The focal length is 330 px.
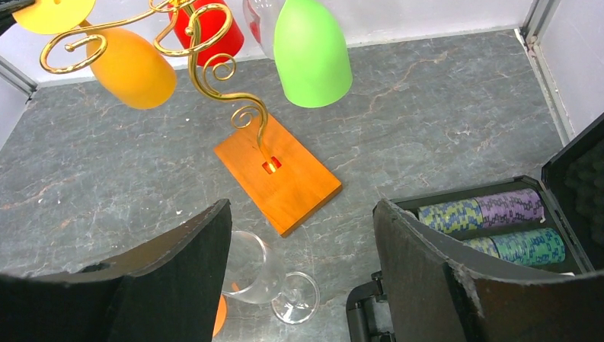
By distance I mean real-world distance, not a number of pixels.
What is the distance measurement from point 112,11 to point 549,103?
0.82 metres

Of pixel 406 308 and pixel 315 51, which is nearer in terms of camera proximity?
pixel 406 308

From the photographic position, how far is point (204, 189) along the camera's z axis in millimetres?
572

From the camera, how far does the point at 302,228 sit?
49.7cm

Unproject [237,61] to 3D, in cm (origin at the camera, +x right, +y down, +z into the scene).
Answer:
(-14.1, -24.0, 71.8)

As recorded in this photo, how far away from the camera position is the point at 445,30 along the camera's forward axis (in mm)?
627

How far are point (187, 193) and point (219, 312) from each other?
0.21 metres

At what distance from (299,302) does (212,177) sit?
0.27m

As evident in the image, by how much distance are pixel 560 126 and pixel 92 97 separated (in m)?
0.93

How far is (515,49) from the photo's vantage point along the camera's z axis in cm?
57.3

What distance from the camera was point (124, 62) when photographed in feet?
1.17

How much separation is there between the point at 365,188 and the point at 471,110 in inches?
8.68

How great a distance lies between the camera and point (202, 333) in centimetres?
10.7

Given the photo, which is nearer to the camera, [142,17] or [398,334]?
[398,334]

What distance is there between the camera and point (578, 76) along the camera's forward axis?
49.3cm

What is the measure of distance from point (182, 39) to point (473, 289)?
1.515ft

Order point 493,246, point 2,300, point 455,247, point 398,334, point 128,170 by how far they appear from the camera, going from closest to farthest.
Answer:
point 2,300 < point 455,247 < point 398,334 < point 493,246 < point 128,170

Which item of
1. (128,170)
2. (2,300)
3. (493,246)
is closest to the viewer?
(2,300)

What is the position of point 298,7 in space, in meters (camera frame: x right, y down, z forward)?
(-0.003, -0.153, 0.305)

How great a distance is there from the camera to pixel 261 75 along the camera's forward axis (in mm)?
680

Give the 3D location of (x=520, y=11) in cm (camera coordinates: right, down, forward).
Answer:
(40.2, -29.4, 59.2)

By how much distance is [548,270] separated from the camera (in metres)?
0.35

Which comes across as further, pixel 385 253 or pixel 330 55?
pixel 330 55
